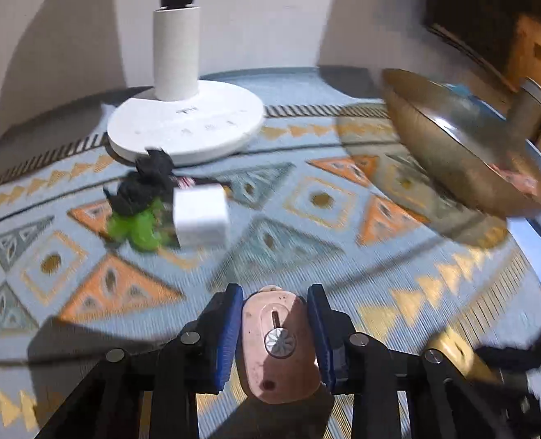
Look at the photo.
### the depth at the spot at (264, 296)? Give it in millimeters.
118 millimeters

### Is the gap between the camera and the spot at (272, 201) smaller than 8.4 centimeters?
no

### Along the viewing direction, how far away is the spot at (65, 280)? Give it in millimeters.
113 millimeters

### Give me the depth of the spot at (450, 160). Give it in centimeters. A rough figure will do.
16 centimeters

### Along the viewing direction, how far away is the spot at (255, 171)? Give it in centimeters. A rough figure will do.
19 centimeters

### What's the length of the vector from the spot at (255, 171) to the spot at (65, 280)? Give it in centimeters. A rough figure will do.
16 centimeters

